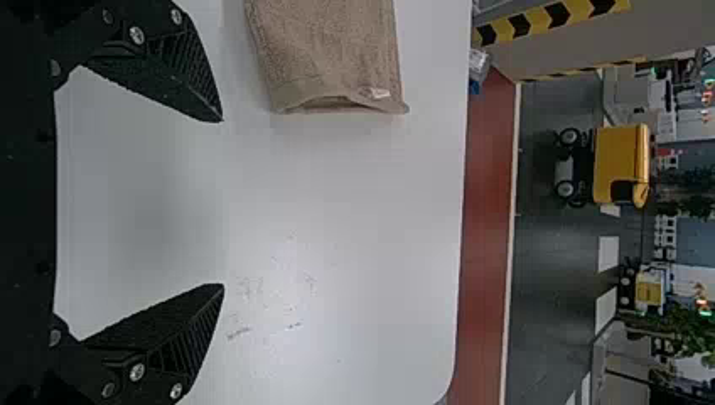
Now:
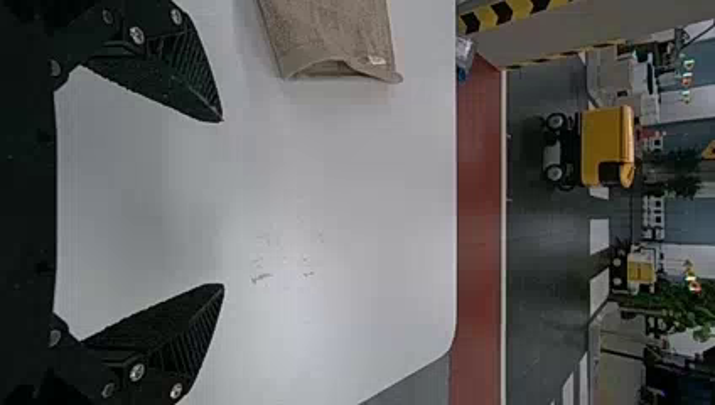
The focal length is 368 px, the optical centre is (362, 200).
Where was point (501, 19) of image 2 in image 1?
[518, 32]
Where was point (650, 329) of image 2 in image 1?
[656, 351]
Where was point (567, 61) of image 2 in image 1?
[584, 76]
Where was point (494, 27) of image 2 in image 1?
[511, 41]
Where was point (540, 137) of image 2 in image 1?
[552, 152]
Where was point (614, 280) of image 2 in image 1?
[621, 300]
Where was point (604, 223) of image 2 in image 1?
[614, 241]
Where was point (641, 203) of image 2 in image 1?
[653, 222]
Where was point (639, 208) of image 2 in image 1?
[651, 227]
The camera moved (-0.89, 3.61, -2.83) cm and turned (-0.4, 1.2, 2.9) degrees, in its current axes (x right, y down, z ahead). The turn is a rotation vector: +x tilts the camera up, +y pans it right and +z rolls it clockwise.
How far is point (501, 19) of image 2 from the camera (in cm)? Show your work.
In image 1: (518, 32)
Lens distortion: small
With the camera's turn undone = (518, 32) rotated by (0.4, -1.2, -2.9) degrees = (501, 23)
Disparity in y = 23 - 19 = 4 px, too small to triangulate
Estimated depth ≈ 209.0 cm
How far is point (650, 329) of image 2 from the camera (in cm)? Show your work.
In image 1: (656, 351)
Lens distortion: small
With the camera's turn undone = (656, 351) rotated by (0.4, -1.2, -2.9) degrees = (650, 331)
Disparity in y = 331 - 329 = 2 px, too small to triangulate
Estimated depth ≈ 718.7 cm
